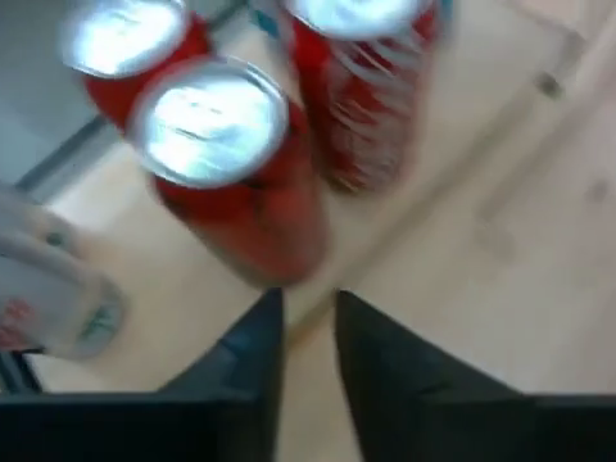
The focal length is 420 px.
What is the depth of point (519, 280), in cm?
26.3
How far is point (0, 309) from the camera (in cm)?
17.7
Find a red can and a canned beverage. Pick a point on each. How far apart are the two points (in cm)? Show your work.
Red can: pixel (130, 37), depth: about 17.6 cm
Canned beverage: pixel (218, 139), depth: about 14.4 cm
Gap in the image plane: about 6.6 cm
Depth gap = 17.6 - 14.4 = 3.2 cm
Straight-line distance = sqrt(gap in the image plane^2 + depth gap^2) = sqrt(6.6^2 + 3.2^2) = 7.3 cm
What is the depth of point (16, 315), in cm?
18.6
